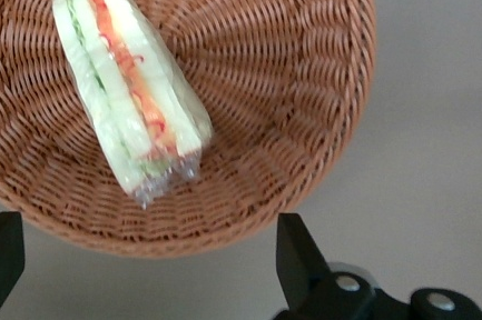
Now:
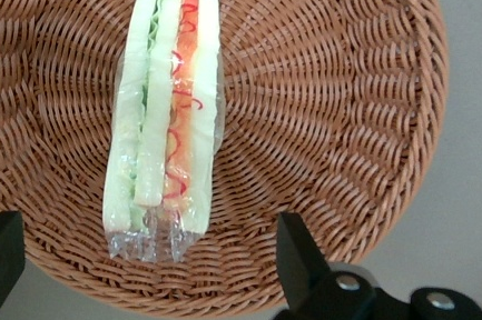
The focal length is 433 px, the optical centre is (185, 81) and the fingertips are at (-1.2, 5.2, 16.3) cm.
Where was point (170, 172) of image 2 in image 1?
[147, 121]
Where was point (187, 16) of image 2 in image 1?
[96, 1]
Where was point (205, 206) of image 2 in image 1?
[187, 127]
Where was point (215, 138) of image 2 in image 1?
[166, 74]
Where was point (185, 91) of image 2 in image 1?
[124, 56]
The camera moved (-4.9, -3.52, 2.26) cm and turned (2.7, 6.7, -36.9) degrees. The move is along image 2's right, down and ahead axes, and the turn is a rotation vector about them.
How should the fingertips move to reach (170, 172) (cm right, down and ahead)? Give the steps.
Same point in image 1: (147, 121)
Lens distortion: small
Without the rotation = (147, 121) rotated by (-2.7, -6.7, 36.9) degrees = (75, 94)
Disparity in x = 75 - 170 = -95 px
Pixels from centre = 75 - 185 = -110 px
Depth = (focal length * move right - pixels from centre * move ahead) / disparity = (433 * (-4.9) - (-110) * 2.26) / (-95) = (-2121.7 - (-248.6)) / (-95) = -1873.1 / (-95) = 19.7 cm
Right of the camera = (x - centre x) * depth / focal length = (170 - 185) * 19.7 / 433 = -0.7 cm
Down from the camera = (y - centre y) * depth / focal length = (172 - 81) * 19.7 / 433 = 4.1 cm
From the fingertips = (right, down, depth) - fingertips = (-0.7, 4.1, 19.7) - (-1.2, 5.2, 16.3) = (0.5, -1.1, 3.4) cm
Is that point where the fingertips would close? no
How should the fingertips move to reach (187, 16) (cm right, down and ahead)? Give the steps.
Same point in image 1: (96, 1)
Lens distortion: small
Without the rotation = (96, 1) rotated by (-2.7, -6.7, 36.9) degrees = (108, -35)
Disparity in x = 108 - 187 = -79 px
Pixels from centre = 108 - 185 = -77 px
Depth = (focal length * move right - pixels from centre * move ahead) / disparity = (433 * (-4.9) - (-77) * 2.26) / (-79) = (-2121.7 - (-174.02)) / (-79) = -1947.68 / (-79) = 24.7 cm
Right of the camera = (x - centre x) * depth / focal length = (187 - 185) * 24.7 / 433 = 0.1 cm
Down from the camera = (y - centre y) * depth / focal length = (16 - 81) * 24.7 / 433 = -3.7 cm
From the fingertips = (right, down, depth) - fingertips = (0.1, -3.7, 24.7) - (-1.2, 5.2, 16.3) = (1.3, -8.9, 8.4) cm
Is that point where the fingertips would close? no
